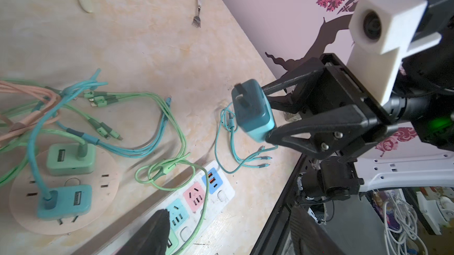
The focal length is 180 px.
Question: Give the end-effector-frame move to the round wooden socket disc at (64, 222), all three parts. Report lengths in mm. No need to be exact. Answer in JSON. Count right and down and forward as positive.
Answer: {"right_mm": -186, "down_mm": 102, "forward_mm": 70}

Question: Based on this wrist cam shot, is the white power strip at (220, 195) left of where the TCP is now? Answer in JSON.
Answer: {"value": true}

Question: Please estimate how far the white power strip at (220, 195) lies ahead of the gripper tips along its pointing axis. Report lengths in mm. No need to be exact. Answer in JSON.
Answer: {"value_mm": 169}

